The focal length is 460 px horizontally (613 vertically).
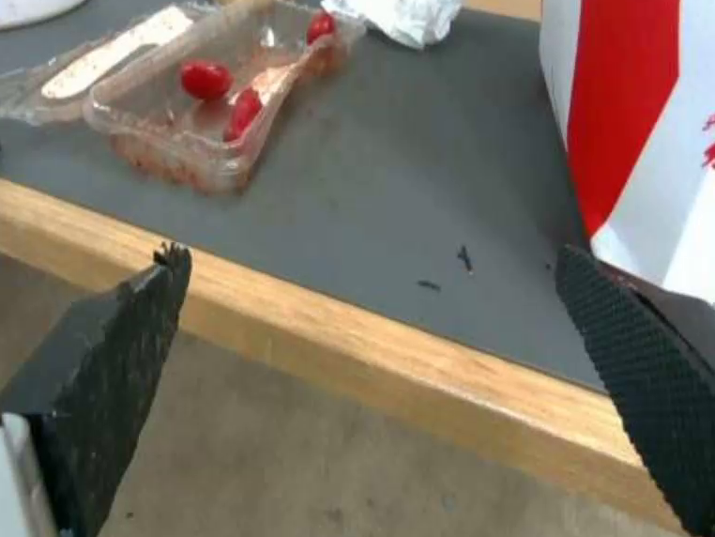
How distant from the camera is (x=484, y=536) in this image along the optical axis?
3.229 feet

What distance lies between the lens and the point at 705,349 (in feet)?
0.28

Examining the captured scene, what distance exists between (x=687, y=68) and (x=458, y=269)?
0.364ft

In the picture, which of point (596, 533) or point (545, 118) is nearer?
point (545, 118)

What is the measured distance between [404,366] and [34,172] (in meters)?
0.23

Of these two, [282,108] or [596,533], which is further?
[596,533]

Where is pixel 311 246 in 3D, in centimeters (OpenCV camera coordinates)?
(-2.5, -0.9, 23.8)

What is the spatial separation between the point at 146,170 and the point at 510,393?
21.6cm

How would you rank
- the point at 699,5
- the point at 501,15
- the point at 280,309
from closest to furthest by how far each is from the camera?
the point at 699,5 → the point at 280,309 → the point at 501,15

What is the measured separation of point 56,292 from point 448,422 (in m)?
1.37

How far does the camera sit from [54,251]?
0.23 metres

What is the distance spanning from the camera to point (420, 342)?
20.6 cm

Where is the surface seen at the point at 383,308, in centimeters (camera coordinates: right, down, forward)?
(1.2, 1.4, 21.5)

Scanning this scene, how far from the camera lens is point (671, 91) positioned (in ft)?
0.56

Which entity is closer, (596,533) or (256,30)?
(256,30)

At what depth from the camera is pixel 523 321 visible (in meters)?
0.22

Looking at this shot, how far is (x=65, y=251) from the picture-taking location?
23.2cm

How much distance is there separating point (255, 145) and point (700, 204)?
201 mm

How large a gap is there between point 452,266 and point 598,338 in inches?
4.99

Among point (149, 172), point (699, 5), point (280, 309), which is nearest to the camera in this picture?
point (699, 5)

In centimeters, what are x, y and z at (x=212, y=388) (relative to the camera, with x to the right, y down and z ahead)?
(-36.5, 22.6, 113.5)

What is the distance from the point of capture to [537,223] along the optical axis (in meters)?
0.27

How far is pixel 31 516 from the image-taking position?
6.4 centimetres
